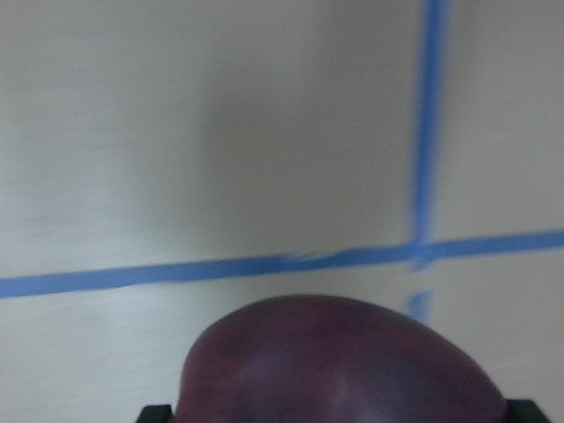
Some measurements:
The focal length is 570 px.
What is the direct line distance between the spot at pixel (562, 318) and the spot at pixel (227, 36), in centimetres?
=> About 21.9 centimetres
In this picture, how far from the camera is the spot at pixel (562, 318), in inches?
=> About 11.6 inches
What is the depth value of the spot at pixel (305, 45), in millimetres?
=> About 245 millimetres
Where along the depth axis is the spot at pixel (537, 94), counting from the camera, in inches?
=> About 10.3 inches
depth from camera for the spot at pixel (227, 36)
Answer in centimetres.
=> About 24.0 centimetres
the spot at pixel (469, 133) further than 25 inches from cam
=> No
